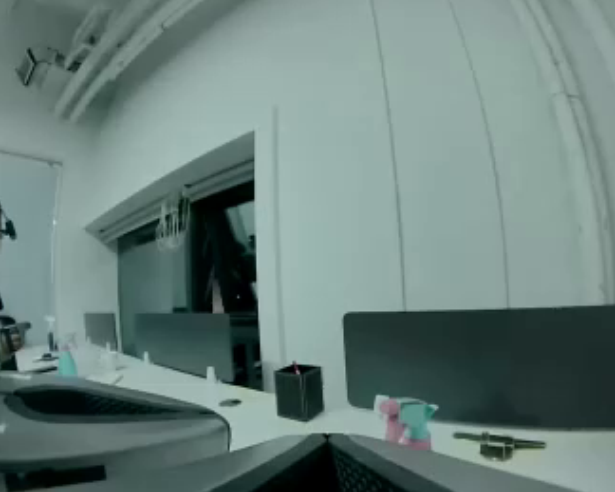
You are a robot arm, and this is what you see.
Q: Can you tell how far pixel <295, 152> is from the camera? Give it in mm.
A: 1104
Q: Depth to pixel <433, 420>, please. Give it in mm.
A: 515
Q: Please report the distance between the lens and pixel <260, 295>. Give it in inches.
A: 42.1
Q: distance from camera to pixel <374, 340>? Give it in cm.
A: 60.2
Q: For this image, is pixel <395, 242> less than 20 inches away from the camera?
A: Nope.
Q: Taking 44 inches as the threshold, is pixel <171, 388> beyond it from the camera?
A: Nope.
